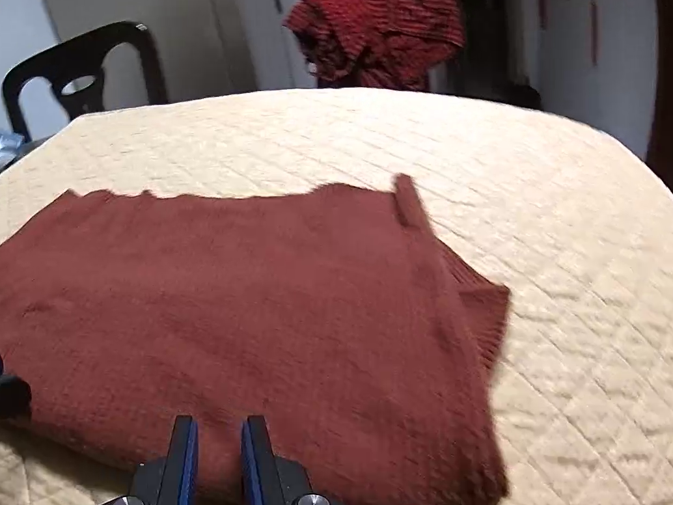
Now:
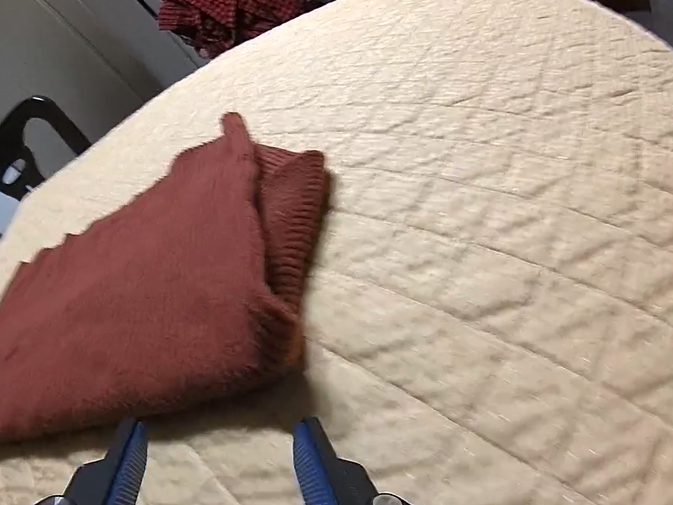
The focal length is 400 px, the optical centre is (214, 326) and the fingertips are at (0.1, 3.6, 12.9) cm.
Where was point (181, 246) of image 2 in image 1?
[349, 314]
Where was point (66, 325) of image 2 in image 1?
[143, 319]
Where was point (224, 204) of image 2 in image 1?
[416, 293]
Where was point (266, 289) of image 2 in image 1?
[487, 444]
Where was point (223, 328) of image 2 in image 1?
[418, 463]
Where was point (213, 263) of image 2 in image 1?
[406, 368]
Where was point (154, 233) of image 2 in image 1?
[298, 268]
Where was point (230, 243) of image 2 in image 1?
[432, 354]
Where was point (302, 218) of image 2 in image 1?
[488, 360]
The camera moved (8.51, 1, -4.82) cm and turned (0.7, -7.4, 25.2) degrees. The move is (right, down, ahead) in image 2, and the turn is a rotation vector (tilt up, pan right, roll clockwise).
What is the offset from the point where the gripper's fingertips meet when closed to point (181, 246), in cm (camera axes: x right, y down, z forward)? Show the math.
In image 1: (349, 314)
Lens distortion: small
Without the rotation = (349, 314) rotated by (-0.7, 7.4, -25.2) degrees = (389, 247)
Parallax in x = 389 - 181 = 208 px
Pixels from centre = 389 - 214 = 175 px
Depth = (focal length * move right - pixels from centre * move ahead) / parallax = (400 * 8.51 - 175 * (-4.82)) / 208 = (3404 - (-843.5)) / 208 = 4247.5 / 208 = 20.4 cm
Right of the camera = (x - centre x) * depth / focal length = (181 - 214) * 20.4 / 400 = -1.7 cm
Down from the camera = (y - centre y) * depth / focal length = (246 - 326) * 20.4 / 400 = -4.1 cm
Offset = (right, down, depth) - fingertips = (-1.7, -4.1, 20.4) - (0.1, 3.6, 12.9) = (-1.8, -7.7, 7.5) cm
Between the fingers? no
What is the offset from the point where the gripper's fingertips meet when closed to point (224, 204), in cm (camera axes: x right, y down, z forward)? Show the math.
In image 1: (416, 293)
Lens distortion: noticeable, but triangulation still works here
Without the rotation = (416, 293) rotated by (-0.7, 7.4, -25.2) degrees = (448, 195)
Parallax in x = 448 - 224 = 224 px
Pixels from centre = 448 - 214 = 234 px
Depth = (focal length * move right - pixels from centre * move ahead) / parallax = (400 * 8.51 - 234 * (-4.82)) / 224 = (3404 - (-1127.88)) / 224 = 4531.88 / 224 = 20.2 cm
Right of the camera: about 0.5 cm
Down from the camera: about -6.4 cm
Offset = (right, down, depth) - fingertips = (0.5, -6.4, 20.2) - (0.1, 3.6, 12.9) = (0.4, -10.0, 7.3) cm
Between the fingers? no
